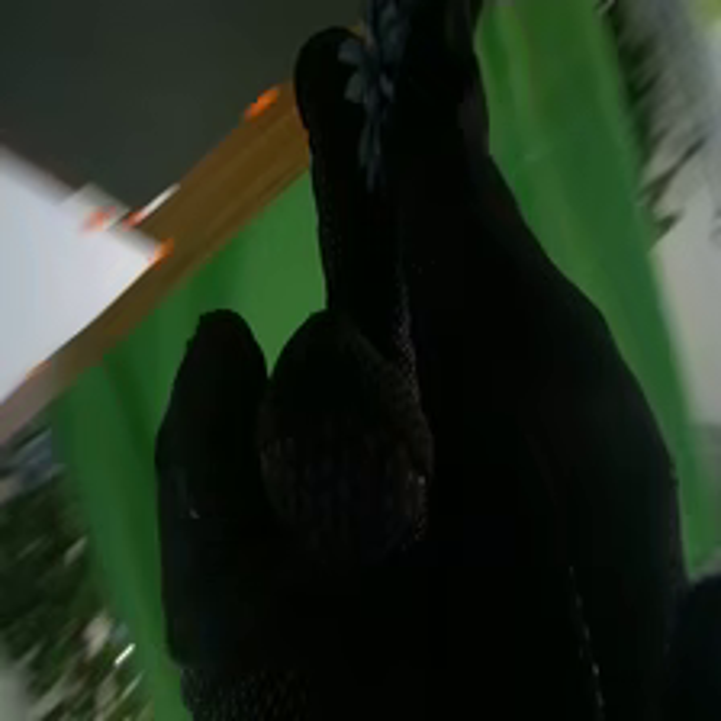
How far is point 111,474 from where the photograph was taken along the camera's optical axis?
4.007 ft

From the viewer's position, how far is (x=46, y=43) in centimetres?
16.8

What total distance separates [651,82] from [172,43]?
3.189 m

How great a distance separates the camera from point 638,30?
7.925 feet

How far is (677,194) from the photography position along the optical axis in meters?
2.527

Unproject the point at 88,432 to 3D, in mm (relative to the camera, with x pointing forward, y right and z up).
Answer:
(1215, -929, -141)

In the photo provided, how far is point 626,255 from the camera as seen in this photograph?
3.970ft

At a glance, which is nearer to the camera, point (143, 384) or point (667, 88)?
point (143, 384)

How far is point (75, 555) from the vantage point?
2459 millimetres

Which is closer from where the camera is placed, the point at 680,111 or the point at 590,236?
the point at 590,236

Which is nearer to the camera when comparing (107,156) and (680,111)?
(107,156)

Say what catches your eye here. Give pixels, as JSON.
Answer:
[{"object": "flower", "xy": [374, 82]}]

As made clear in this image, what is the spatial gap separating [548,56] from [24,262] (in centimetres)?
137.9

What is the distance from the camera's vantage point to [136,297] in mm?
369

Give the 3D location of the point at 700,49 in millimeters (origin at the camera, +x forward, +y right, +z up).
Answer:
(2259, 2094, 1083)

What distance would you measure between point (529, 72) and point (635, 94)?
1.908 m

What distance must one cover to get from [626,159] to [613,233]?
135mm

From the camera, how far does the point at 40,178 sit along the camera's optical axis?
21.2cm
